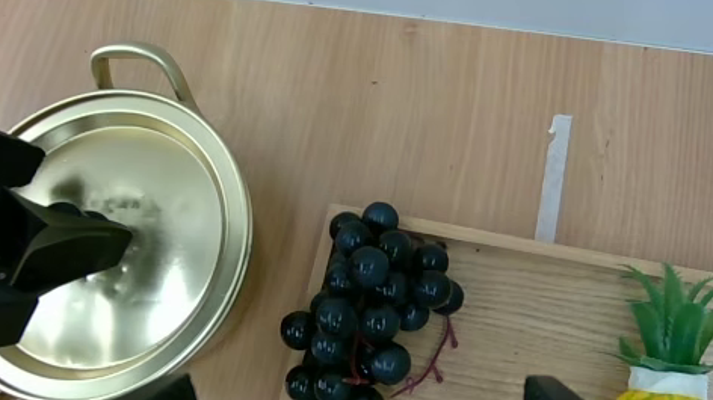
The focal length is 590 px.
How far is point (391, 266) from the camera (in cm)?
31.0
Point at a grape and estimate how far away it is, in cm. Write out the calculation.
Position in the image: (296, 331)
Edge pixels: (297, 311), (297, 349)
Size in pixels = 349 - 311 = 38 px
Actual size ≈ 2.0 cm
Distance from the camera = focal length × actual size / size in pixels = 590 × 2.0 / 38 = 31.1 cm
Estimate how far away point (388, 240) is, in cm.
31.5
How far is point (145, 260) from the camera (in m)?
0.304
